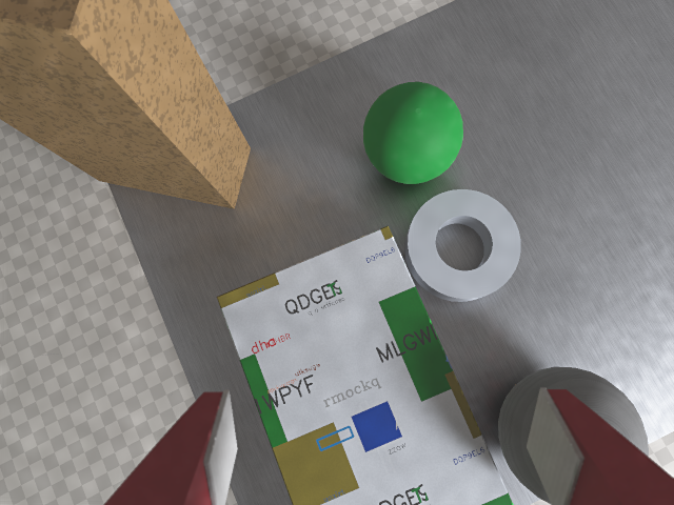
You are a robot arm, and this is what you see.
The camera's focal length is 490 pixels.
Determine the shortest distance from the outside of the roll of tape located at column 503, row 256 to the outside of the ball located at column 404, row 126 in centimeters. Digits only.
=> 1.0
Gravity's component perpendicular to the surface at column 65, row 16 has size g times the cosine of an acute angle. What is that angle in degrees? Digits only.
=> 0
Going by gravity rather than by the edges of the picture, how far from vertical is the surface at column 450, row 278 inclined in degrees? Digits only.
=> 90
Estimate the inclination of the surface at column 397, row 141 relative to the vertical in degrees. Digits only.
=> 52
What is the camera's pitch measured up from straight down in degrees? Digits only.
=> 11
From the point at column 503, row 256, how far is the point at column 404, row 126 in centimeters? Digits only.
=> 9.2
